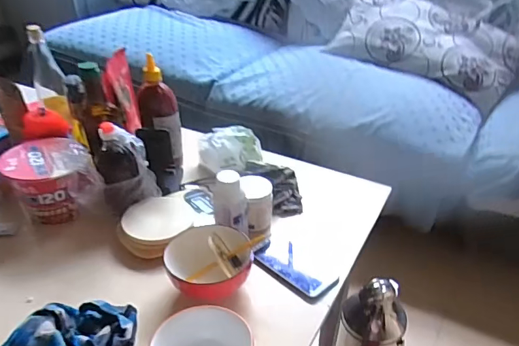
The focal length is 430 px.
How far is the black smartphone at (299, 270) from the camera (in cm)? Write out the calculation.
Edge pixels: (266, 247), (328, 291)
Real size across the view ≈ 13.1 cm
Size in pixels = √((328 − 266)² + (291 − 247)²) = 76 px
Distance from the camera = focal length × real size ÷ size in pixels = 430 × 13.1 ÷ 76 = 74.1 cm
